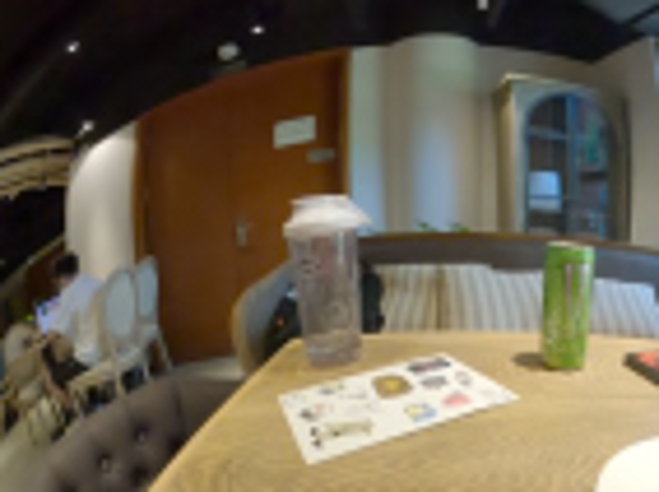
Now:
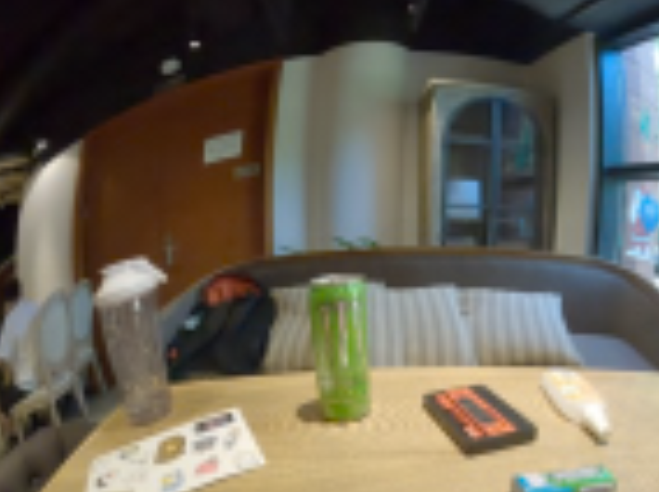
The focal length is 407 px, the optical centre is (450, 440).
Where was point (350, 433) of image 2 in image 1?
[579, 380]
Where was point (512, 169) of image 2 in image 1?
[582, 163]
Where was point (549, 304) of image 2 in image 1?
[646, 293]
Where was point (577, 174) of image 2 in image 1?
[651, 171]
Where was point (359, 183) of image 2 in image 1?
[438, 171]
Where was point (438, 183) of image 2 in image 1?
[521, 174]
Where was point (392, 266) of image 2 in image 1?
[498, 251]
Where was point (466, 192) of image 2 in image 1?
[545, 184]
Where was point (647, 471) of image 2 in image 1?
out of view
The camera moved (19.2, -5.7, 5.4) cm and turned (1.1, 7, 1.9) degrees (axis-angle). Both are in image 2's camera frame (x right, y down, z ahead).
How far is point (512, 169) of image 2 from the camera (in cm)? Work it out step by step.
In image 1: (582, 163)
Lens distortion: too large to triangulate
Depth: about 230.2 cm
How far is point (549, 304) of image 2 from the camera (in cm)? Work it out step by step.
In image 1: (646, 293)
Lens distortion: too large to triangulate
Depth: about 133.1 cm
